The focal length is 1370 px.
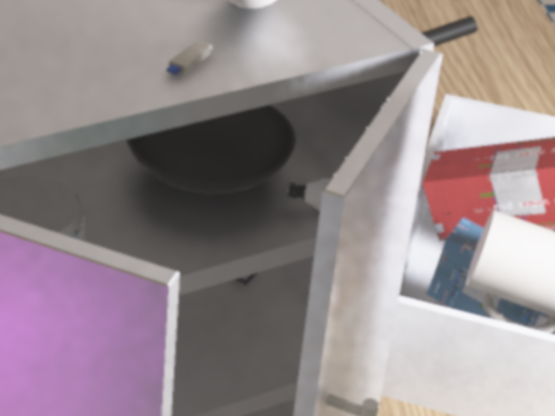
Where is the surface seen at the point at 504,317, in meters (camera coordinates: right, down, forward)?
(0.215, 0.104, 1.343)

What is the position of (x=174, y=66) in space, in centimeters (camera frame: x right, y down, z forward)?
(-6.9, -9.5, 92.2)

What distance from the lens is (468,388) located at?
1329mm

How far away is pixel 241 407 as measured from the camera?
1109 mm

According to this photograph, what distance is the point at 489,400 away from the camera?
4.365ft

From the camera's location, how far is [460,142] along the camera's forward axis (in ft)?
5.31

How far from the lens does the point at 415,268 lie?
1524 millimetres

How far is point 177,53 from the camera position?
0.95 metres

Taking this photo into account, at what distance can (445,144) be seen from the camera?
1625 millimetres

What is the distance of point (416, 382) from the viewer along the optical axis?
134.3cm

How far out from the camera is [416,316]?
51.10 inches

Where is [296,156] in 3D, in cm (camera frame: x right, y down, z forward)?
(1.6, -4.2, 112.2)
